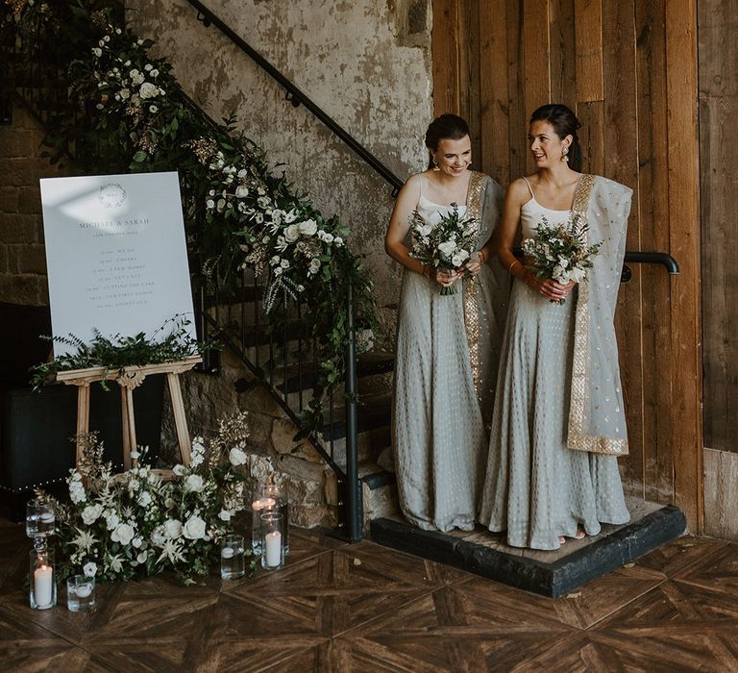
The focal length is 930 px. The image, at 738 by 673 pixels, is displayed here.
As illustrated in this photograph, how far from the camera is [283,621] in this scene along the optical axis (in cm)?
314

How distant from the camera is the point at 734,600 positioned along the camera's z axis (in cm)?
323

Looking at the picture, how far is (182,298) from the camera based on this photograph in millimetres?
3848

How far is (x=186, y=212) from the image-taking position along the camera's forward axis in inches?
177

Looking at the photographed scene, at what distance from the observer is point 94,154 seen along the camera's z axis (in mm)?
5070

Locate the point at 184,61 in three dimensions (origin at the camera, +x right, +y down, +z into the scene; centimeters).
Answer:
(-118, -175, 591)

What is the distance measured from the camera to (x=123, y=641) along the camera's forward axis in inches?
118

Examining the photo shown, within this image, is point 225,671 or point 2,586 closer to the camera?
point 225,671

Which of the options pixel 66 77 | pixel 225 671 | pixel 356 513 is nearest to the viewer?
pixel 225 671

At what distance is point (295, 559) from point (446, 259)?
1.35 metres

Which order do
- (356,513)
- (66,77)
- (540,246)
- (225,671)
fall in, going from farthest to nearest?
(66,77) → (356,513) → (540,246) → (225,671)

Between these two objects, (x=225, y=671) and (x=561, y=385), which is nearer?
(x=225, y=671)

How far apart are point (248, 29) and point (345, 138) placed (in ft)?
4.44

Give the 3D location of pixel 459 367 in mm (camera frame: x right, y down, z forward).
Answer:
(371, 128, 3807)

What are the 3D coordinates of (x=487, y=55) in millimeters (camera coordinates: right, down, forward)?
(551, -1305, 4320)

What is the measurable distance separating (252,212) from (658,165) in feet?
5.67

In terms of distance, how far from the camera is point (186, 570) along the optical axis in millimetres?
3553

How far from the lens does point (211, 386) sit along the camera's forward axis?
185 inches

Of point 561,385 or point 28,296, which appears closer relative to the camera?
point 561,385

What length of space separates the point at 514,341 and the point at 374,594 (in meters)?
1.09

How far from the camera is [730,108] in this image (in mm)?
3600

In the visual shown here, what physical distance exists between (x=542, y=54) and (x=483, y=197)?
32.1 inches

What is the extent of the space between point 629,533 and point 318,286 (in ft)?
5.29
